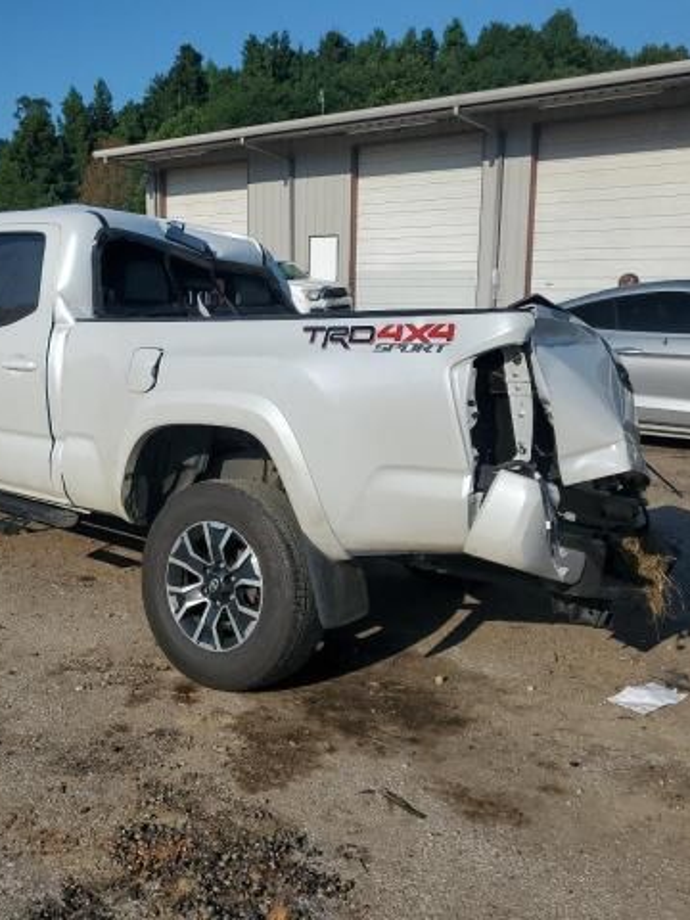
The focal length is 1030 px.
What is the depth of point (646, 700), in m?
4.199
